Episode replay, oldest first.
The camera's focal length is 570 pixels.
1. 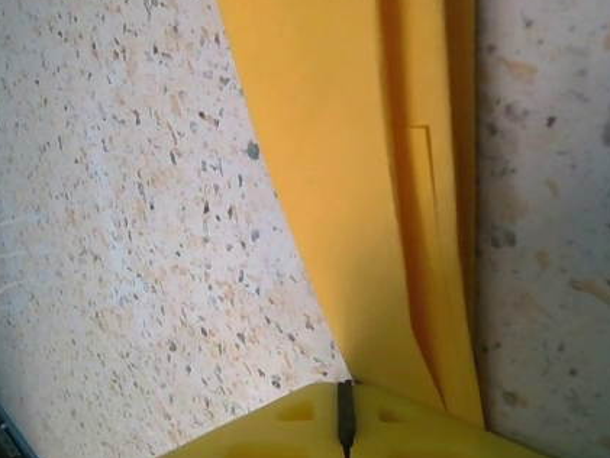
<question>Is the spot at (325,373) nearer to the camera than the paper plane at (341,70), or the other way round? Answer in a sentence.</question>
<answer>Of the paper plane at (341,70) and the spot at (325,373), the one in front from the camera's view is the paper plane at (341,70).</answer>
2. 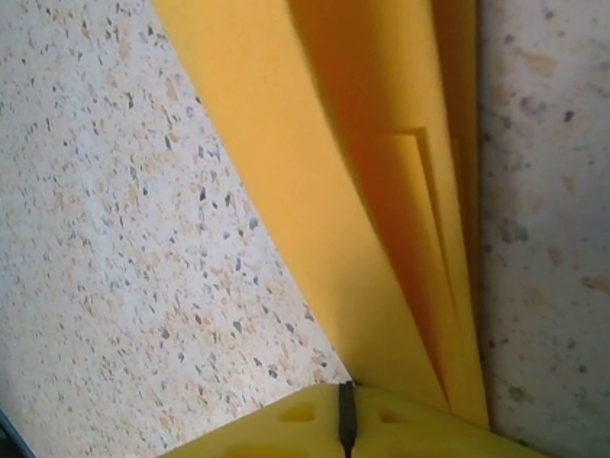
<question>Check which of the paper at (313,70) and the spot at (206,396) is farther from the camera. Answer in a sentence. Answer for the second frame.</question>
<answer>Between the spot at (206,396) and the paper at (313,70), the one that lies farther from the camera is the spot at (206,396).</answer>
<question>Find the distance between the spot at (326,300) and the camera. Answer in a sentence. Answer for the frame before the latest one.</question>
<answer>Seen from the camera, the spot at (326,300) lies at a depth of 3.6 inches.</answer>
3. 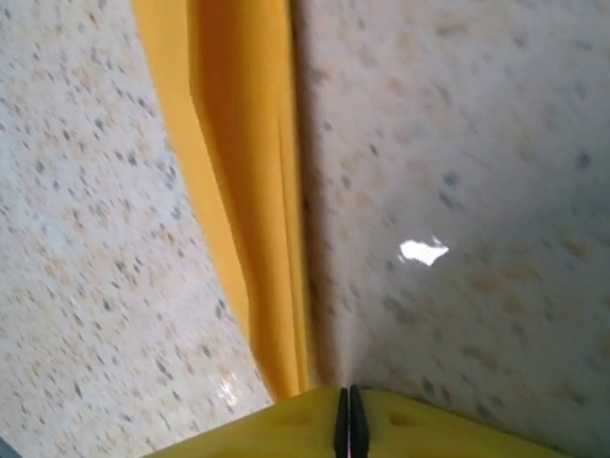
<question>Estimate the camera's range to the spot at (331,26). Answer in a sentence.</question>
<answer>The depth at the spot at (331,26) is 2.9 inches.</answer>
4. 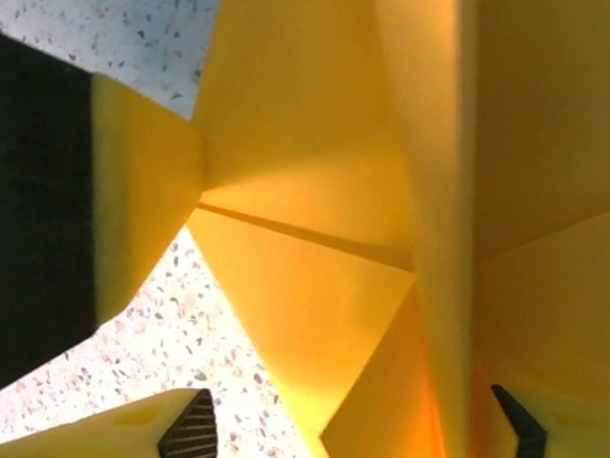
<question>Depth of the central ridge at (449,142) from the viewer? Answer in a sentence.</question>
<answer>The central ridge at (449,142) is at a depth of 3.9 inches.</answer>
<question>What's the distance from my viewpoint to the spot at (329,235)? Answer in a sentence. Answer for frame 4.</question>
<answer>The camera sees the spot at (329,235) at a depth of 4.6 inches.</answer>
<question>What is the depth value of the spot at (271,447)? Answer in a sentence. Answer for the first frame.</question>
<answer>The z-distance from the camera to the spot at (271,447) is 2.8 inches.</answer>
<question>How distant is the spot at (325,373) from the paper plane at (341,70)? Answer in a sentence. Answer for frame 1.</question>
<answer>From the paper plane at (341,70) to the spot at (325,373) it is 2.1 inches.</answer>
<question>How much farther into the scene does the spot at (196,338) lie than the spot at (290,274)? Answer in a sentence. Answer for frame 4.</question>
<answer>Seen from the camera, the spot at (196,338) lies further off than the spot at (290,274) by about 1.1 inches.</answer>
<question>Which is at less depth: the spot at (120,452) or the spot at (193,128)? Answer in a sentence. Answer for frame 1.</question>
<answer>Of the spot at (120,452) and the spot at (193,128), the shallower in depth is the spot at (193,128).</answer>
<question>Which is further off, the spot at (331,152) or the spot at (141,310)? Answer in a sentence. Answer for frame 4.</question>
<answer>In terms of distance to the camera, between the spot at (331,152) and the spot at (141,310) the larger belongs to the spot at (141,310).</answer>
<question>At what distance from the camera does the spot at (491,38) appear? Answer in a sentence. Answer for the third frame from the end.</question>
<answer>Seen from the camera, the spot at (491,38) lies at a depth of 2.4 inches.</answer>
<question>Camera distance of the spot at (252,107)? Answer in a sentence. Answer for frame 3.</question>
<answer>In camera coordinates, the spot at (252,107) has a depth of 3.3 inches.</answer>
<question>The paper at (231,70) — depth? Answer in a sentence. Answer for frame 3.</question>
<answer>The paper at (231,70) appears at a camera distance of 3.3 inches.</answer>
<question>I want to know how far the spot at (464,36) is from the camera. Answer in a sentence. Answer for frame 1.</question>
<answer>In camera coordinates, the spot at (464,36) has a depth of 2.5 inches.</answer>
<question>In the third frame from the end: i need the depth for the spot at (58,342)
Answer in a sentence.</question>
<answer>The spot at (58,342) lies at roughly 9.1 inches from the camera.</answer>
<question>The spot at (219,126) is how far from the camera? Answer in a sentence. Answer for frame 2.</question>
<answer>The distance from the camera to the spot at (219,126) is 3.7 inches.</answer>
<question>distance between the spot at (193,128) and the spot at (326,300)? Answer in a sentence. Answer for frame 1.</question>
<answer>The actual distance between the spot at (193,128) and the spot at (326,300) is close to 1.9 inches.</answer>
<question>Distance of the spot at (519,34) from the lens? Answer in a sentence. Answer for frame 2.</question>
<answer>The estimated depth of the spot at (519,34) from the camera is 2.3 inches.</answer>
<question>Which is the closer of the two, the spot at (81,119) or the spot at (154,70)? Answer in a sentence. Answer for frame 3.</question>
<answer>Of the spot at (81,119) and the spot at (154,70), the one in front from the camera's view is the spot at (154,70).</answer>
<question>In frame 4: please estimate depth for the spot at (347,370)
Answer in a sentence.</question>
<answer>The spot at (347,370) lies at roughly 4.8 inches from the camera.</answer>
